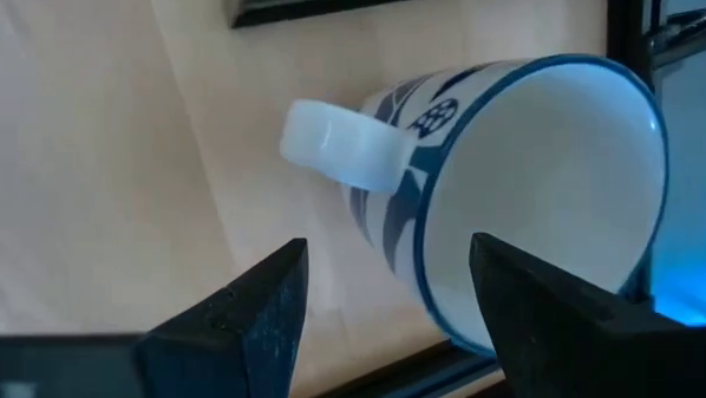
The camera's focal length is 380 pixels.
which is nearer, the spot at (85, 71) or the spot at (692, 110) The spot at (85, 71) is nearer.
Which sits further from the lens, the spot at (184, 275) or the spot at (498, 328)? The spot at (184, 275) lies farther out.
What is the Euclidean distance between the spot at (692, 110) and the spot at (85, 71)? ~33.8 cm
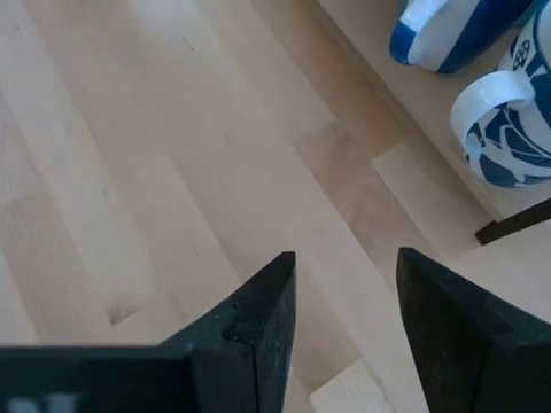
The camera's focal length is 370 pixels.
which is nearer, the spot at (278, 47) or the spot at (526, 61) The spot at (526, 61) is nearer.
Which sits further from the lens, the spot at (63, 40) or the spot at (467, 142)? The spot at (63, 40) lies farther out.
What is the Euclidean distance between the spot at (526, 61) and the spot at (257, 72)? ~23.1 cm
